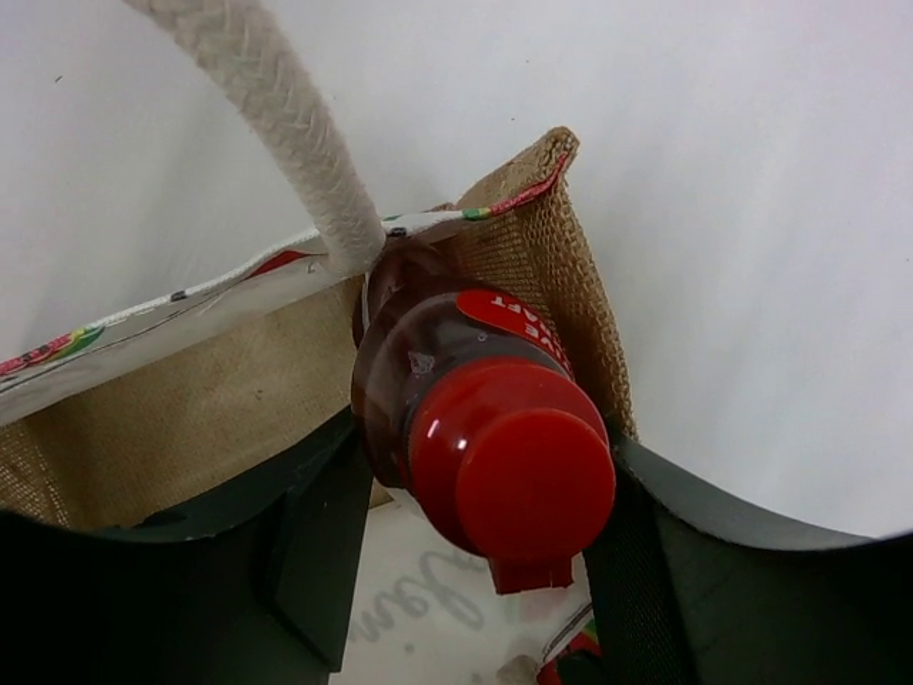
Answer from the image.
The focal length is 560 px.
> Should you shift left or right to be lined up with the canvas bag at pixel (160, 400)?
Left
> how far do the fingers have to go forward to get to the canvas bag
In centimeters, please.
5.7 centimeters
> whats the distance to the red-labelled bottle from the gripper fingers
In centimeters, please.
7.1 centimeters
